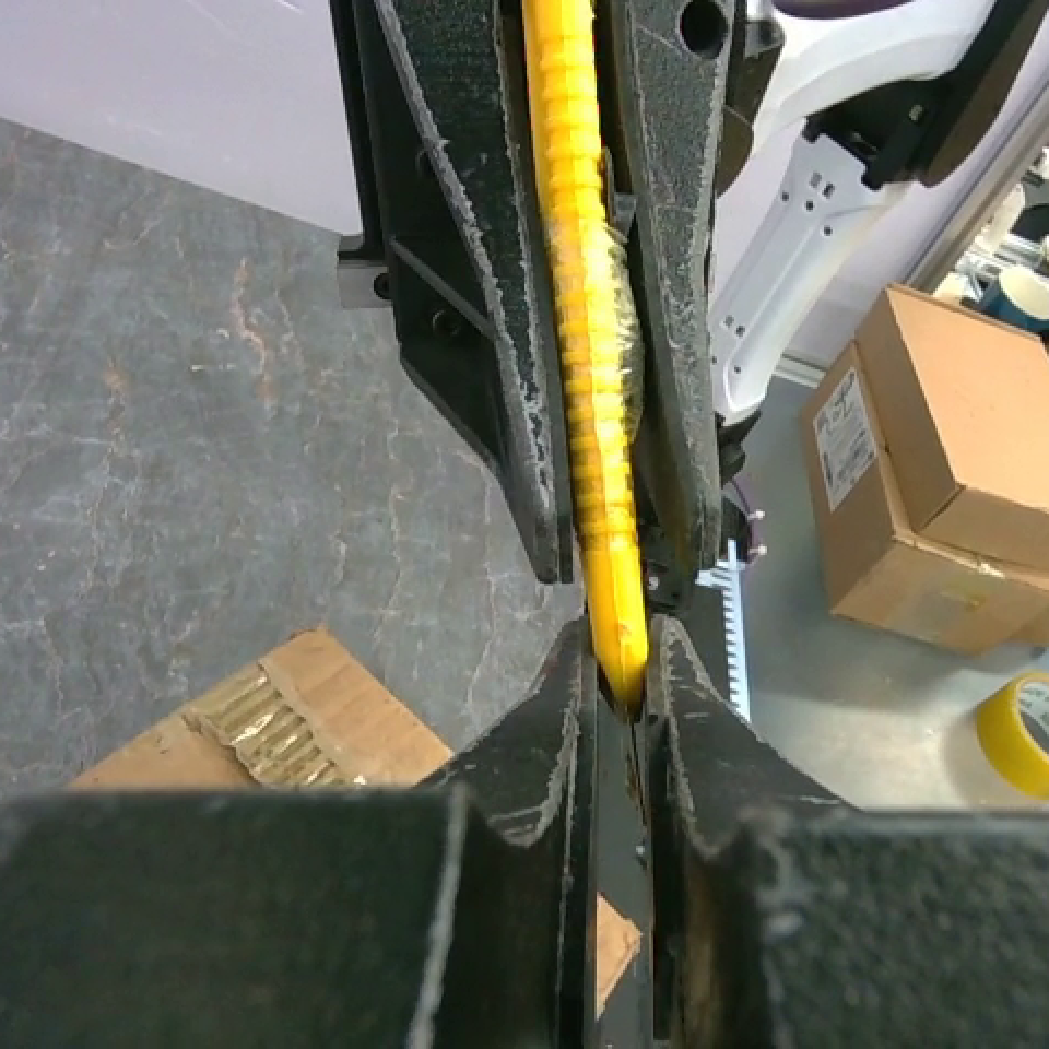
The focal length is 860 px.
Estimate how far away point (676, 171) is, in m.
0.125
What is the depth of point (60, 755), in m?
0.455
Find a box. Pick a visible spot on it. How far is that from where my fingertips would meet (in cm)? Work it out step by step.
Where the fingertips would meet: at (625, 634), depth ≈ 14.9 cm
Box: at (1004, 479), depth ≈ 65.8 cm
Forward = object depth − fingertip depth = 65.8 − 14.9 = 50.9 cm
Right of the fingertips ≈ 28.6 cm
Down from the fingertips ≈ -5.5 cm
Distance = √(forward² + right² + down²) = √(50.9² + 28.6² + (-5.5)²) = 58.6 cm
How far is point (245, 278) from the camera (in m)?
0.734
